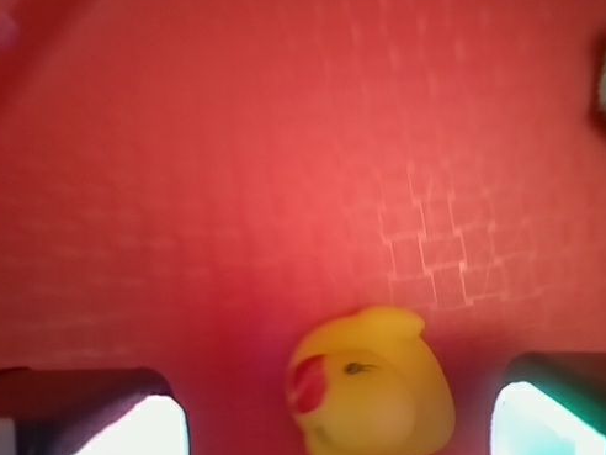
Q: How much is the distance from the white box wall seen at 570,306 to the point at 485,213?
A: No white box wall in view, so I can't say.
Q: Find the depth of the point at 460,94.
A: roughly 10.2 centimeters
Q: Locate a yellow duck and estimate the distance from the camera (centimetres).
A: 368,396, 7.7 centimeters
